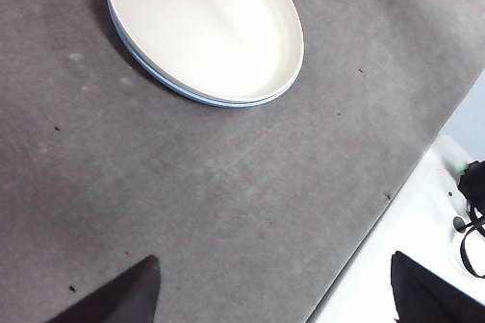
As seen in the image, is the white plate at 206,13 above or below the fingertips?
In the image, the white plate at 206,13 is above the fingertips.
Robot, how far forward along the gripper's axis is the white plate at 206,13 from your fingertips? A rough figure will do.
Roughly 0.37 m ahead of the tips.
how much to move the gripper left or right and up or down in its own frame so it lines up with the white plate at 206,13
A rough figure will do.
You'd move 0.07 m left and 0.06 m up.
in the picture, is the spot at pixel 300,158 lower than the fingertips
No.
